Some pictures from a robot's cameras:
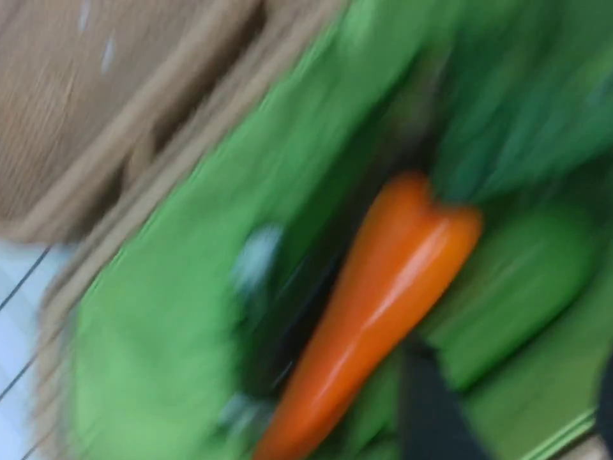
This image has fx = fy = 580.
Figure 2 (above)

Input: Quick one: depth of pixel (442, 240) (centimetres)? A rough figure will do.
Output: approximately 21 cm
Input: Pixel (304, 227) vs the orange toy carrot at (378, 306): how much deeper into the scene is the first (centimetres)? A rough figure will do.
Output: approximately 6 cm
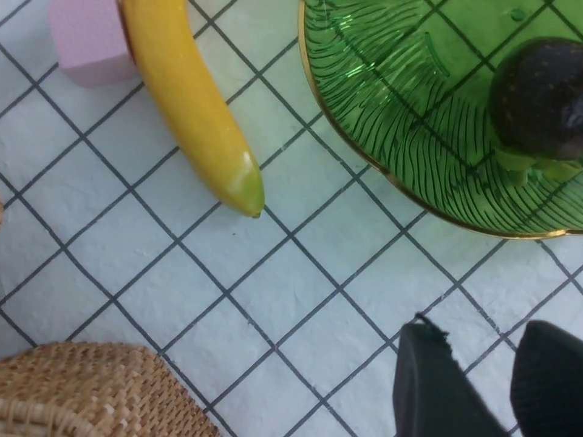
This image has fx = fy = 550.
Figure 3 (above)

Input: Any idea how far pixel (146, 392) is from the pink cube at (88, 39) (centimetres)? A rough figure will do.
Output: approximately 18 cm
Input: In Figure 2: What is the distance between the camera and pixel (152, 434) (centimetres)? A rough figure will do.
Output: approximately 25 cm
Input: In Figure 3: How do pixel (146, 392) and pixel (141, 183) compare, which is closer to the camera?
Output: pixel (146, 392)
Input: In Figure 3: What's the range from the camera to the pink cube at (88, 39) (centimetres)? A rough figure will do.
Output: approximately 28 cm
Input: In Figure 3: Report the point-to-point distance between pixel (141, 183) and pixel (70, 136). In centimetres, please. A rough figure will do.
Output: approximately 5 cm
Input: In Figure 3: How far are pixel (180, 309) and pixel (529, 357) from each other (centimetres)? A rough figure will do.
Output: approximately 22 cm
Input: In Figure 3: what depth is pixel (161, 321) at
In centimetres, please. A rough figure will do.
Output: approximately 30 cm
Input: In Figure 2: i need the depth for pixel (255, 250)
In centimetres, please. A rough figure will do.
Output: approximately 29 cm
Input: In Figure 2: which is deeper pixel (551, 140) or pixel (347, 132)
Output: pixel (347, 132)
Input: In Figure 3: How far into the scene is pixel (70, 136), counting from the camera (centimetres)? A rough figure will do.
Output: approximately 31 cm
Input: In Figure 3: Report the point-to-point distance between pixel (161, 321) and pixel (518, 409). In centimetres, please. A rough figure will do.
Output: approximately 22 cm
